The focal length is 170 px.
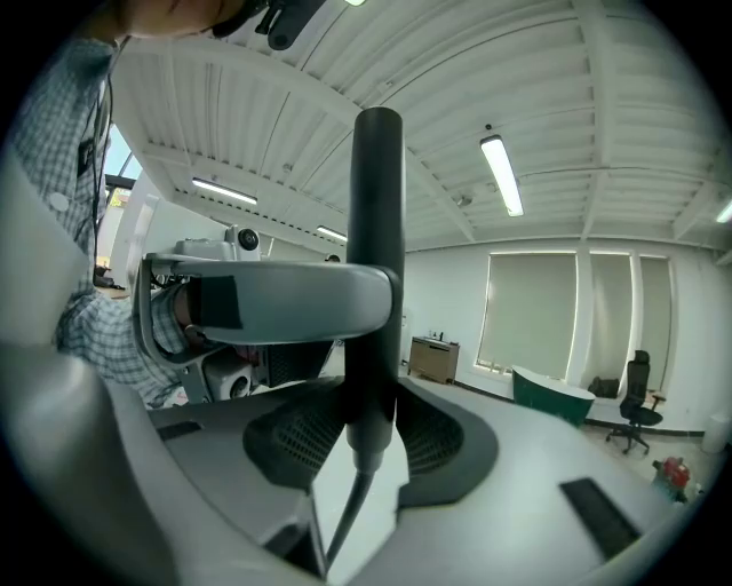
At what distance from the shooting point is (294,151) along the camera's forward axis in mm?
1708

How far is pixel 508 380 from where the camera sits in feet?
7.160

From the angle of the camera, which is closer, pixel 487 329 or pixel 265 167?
pixel 265 167

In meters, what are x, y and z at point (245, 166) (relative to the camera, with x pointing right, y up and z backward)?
(-1.908, 1.891, -1.941)

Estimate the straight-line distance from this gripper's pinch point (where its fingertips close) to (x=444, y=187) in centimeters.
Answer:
256.6

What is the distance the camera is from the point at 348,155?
173.8cm

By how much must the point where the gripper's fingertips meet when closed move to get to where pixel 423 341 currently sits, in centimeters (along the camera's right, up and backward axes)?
(99.9, -90.2, -292.2)

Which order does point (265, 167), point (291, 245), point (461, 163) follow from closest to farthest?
point (461, 163)
point (265, 167)
point (291, 245)

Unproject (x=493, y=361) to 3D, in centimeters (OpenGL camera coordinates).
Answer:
(214.6, -123.7, -248.7)

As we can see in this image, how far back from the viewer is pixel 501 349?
2433 millimetres

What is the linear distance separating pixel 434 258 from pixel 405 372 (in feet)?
8.248

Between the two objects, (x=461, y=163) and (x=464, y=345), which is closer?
(x=461, y=163)

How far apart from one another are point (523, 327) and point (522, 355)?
456mm

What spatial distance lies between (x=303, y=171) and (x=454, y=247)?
3.114 metres

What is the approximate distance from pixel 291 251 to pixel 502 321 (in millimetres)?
5253

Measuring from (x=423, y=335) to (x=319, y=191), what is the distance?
342.4 centimetres

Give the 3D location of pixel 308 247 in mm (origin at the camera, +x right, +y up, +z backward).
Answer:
(-1805, 1234, -4774)

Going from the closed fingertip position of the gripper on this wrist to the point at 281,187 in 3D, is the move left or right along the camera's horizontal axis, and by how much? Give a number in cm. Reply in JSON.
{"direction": "left", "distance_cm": 147.5}

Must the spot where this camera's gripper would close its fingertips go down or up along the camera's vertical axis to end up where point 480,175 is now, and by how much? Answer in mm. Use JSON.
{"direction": "up", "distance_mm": 1410}

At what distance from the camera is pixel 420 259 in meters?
3.914

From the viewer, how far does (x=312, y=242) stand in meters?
4.757

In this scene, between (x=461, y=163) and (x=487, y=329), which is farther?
(x=487, y=329)

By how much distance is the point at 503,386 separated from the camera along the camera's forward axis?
221.5cm

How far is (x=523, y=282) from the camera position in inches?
92.63

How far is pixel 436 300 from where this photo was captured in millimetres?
3465

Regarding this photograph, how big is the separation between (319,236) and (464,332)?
4.386m

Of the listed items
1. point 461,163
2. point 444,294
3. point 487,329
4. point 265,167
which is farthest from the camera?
point 444,294
